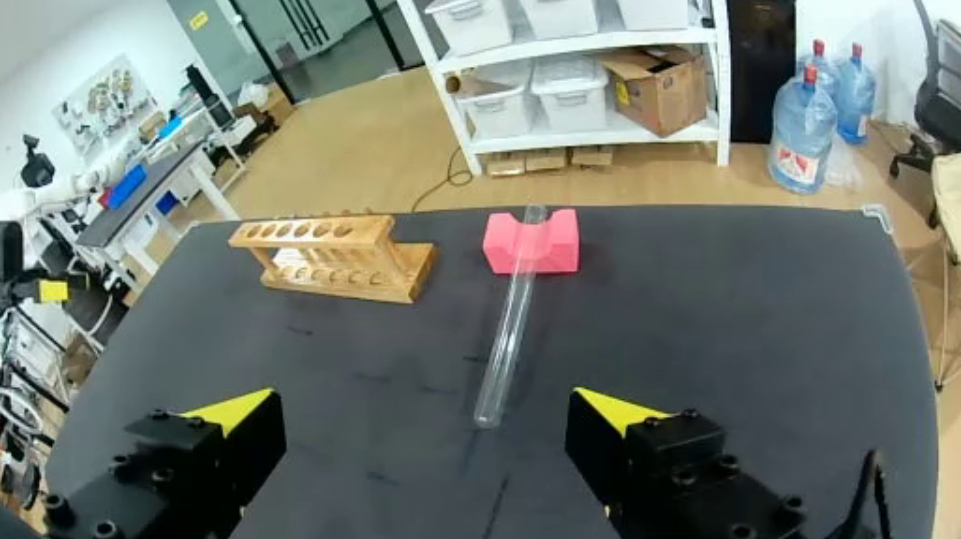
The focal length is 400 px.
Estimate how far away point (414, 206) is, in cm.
187.1
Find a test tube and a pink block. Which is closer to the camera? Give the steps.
Test tube: at (502, 364), depth ≈ 29.2 cm
Pink block: at (551, 242), depth ≈ 32.3 cm
Compare the depths: 29.2 < 32.3
Closer: test tube
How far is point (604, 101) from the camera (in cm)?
135.3
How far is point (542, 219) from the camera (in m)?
0.348
